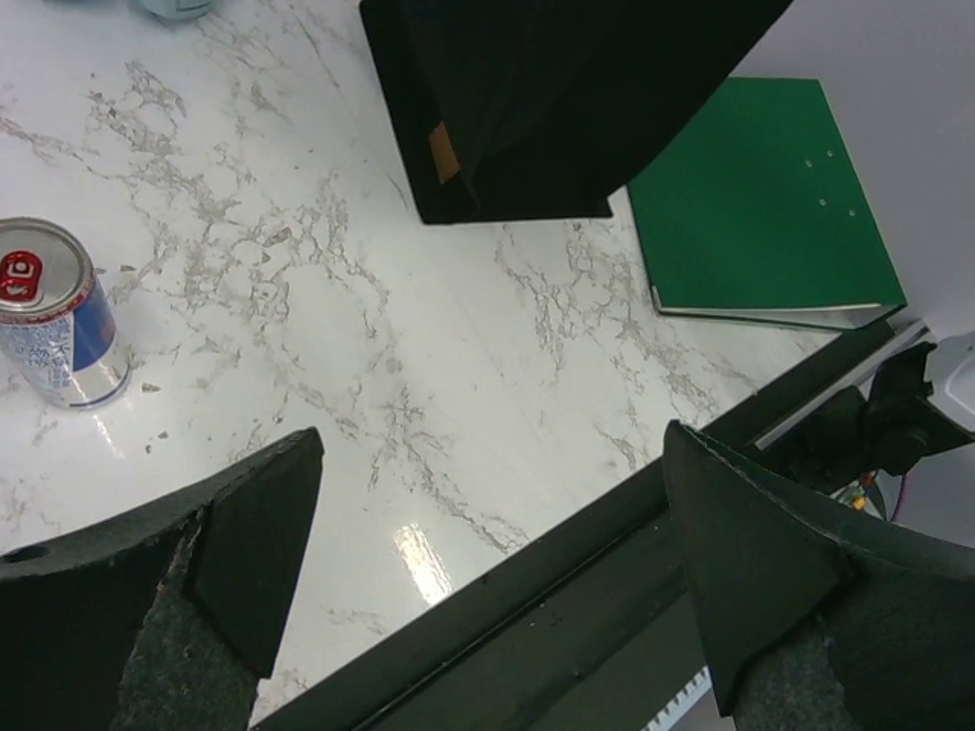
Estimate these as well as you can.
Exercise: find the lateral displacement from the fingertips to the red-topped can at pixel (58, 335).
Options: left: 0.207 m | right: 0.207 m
left: 0.207 m
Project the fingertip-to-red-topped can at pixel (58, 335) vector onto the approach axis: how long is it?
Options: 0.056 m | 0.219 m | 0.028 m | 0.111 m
0.111 m
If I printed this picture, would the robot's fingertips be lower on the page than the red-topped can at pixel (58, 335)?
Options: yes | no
yes
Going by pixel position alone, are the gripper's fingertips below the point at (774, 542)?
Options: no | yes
no
